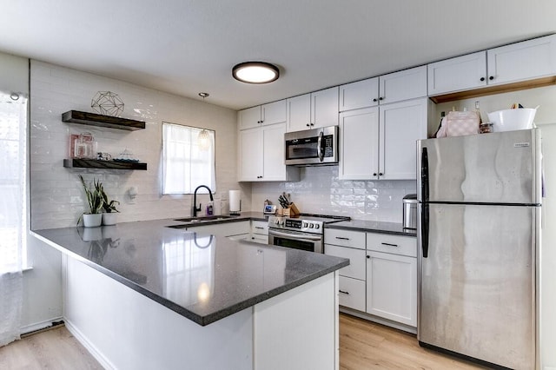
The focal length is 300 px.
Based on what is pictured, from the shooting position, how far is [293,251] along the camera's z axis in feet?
5.76

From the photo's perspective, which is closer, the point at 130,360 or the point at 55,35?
the point at 130,360

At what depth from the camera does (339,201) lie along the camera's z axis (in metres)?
3.65

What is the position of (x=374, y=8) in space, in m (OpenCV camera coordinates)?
(0.61, -1.11, 1.88)

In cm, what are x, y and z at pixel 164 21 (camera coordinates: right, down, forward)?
(-77, -111, 203)

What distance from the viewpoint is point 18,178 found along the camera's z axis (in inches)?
101

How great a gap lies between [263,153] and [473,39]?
101 inches

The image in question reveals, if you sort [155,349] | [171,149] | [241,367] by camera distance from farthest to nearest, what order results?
[171,149]
[155,349]
[241,367]

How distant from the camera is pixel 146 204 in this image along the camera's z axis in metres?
3.43

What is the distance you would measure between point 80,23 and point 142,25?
41 cm

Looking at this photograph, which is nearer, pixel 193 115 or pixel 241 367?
pixel 241 367

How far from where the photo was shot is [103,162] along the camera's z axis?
2.83 m

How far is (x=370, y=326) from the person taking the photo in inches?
110

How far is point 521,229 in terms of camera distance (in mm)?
2010

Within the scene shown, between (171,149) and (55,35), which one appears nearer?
(55,35)

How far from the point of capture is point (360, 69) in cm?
287

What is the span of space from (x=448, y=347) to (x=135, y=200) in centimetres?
324

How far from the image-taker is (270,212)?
13.7ft

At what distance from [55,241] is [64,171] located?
987 millimetres

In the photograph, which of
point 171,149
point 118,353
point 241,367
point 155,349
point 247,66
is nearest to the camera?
point 241,367

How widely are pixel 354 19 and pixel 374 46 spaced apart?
1.56 ft

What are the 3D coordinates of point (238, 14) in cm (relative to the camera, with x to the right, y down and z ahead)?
(-26, -111, 195)

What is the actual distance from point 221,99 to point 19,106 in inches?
79.0
